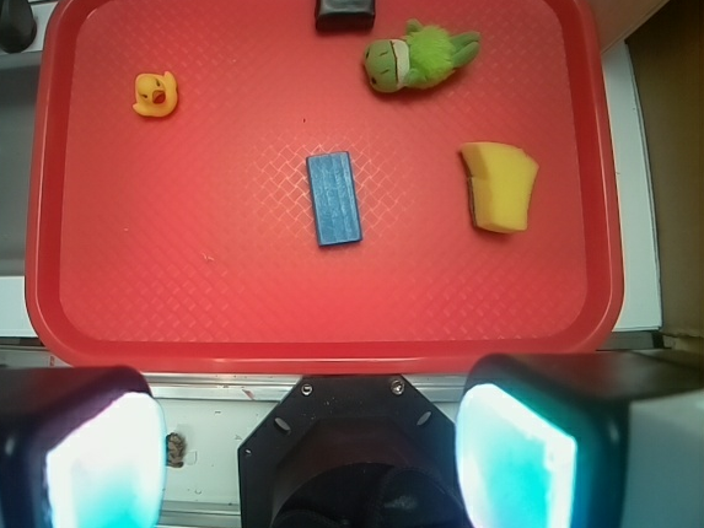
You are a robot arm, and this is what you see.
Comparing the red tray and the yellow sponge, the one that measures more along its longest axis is the red tray.
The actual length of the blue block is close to 61 mm.
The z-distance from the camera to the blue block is 270 mm.
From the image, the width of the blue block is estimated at 29 mm.
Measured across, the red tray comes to 240 mm.
